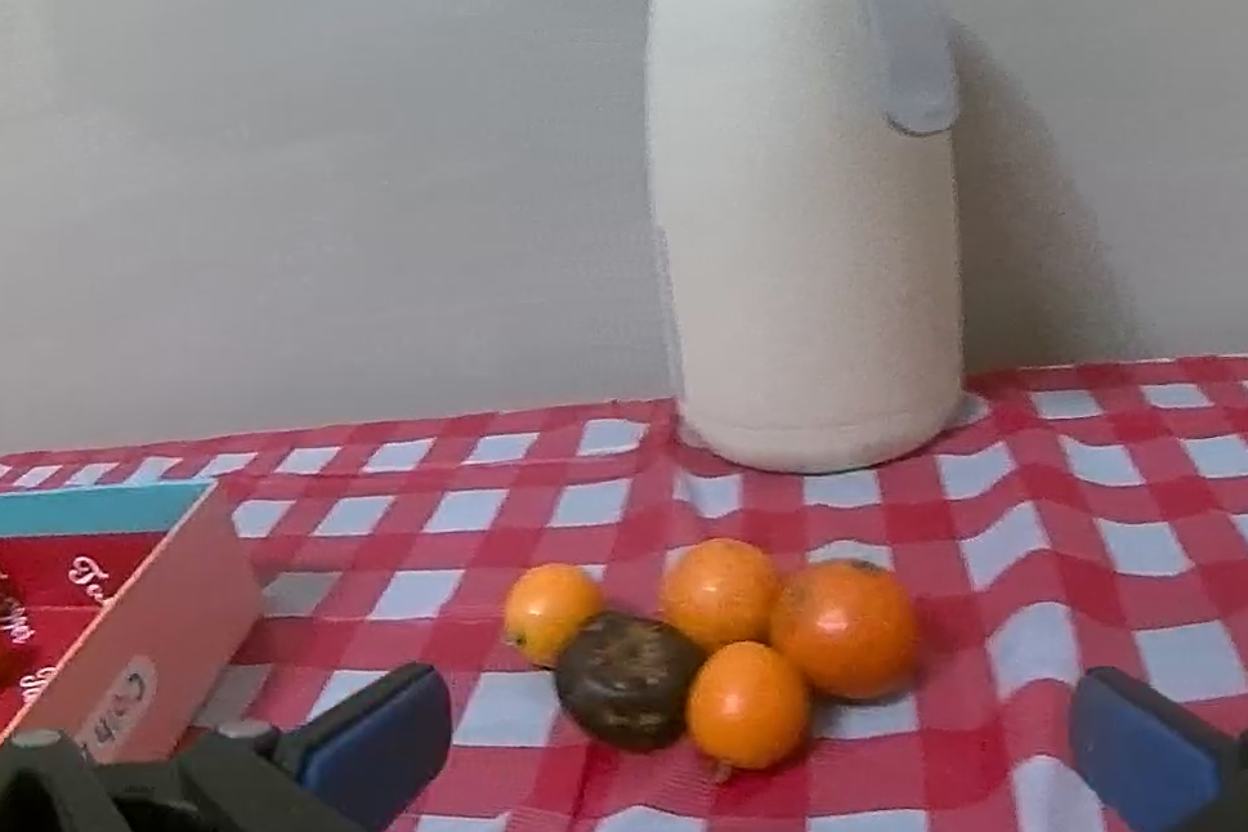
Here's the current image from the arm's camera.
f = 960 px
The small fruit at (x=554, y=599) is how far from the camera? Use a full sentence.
From where the picture was taken, the small fruit at (x=554, y=599) is about 0.285 m away.
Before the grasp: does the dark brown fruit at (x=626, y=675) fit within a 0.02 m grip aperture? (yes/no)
No
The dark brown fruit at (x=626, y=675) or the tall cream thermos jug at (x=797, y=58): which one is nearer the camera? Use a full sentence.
Comparing the dark brown fruit at (x=626, y=675) with the tall cream thermos jug at (x=797, y=58), the nearer to the camera is the dark brown fruit.
